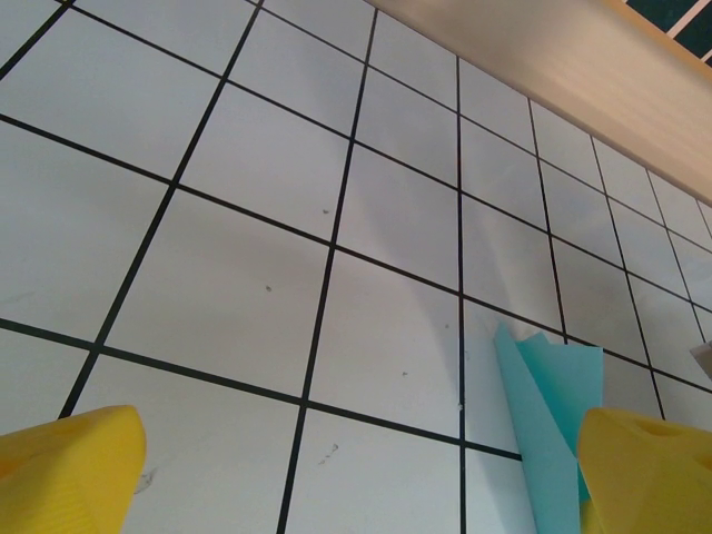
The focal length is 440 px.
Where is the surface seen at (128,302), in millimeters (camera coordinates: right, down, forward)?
(-107, 15, 208)

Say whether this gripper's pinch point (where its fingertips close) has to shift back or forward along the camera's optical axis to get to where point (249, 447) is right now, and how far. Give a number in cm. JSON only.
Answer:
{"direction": "forward", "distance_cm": 10.9}

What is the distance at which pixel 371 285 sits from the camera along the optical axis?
278 millimetres

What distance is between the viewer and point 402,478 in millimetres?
229

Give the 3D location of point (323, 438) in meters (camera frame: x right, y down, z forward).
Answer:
(-0.015, 0.085, 0.220)

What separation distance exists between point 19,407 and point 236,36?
0.28 m

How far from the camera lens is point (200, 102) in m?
0.28

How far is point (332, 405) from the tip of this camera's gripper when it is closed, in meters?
0.14

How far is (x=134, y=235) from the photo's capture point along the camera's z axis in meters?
0.22

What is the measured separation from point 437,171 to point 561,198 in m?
0.15

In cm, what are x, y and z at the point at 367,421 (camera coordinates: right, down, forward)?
(0.7, 8.1, 23.5)

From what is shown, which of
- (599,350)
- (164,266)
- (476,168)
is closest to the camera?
(164,266)

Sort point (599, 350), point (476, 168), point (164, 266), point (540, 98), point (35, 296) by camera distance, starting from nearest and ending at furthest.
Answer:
point (35, 296) < point (164, 266) < point (599, 350) < point (476, 168) < point (540, 98)

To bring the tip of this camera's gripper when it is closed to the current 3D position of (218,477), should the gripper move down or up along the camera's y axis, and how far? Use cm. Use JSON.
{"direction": "down", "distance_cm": 5.7}

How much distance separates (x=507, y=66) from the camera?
50.3cm

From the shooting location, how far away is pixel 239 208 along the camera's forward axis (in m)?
0.26

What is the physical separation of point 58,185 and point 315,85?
19.9 centimetres

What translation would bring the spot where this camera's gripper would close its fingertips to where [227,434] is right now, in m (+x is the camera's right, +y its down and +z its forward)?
(-0.059, 0.041, 0.107)

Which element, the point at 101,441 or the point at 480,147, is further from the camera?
the point at 480,147

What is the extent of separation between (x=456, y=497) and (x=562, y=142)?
406 millimetres

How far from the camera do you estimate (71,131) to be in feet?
0.77

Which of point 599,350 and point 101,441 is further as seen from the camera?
point 599,350

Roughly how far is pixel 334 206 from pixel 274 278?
0.238ft

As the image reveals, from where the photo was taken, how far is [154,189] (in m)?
0.24

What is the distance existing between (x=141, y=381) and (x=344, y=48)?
31.9 cm

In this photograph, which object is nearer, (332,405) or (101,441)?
(101,441)

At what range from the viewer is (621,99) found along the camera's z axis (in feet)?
1.72
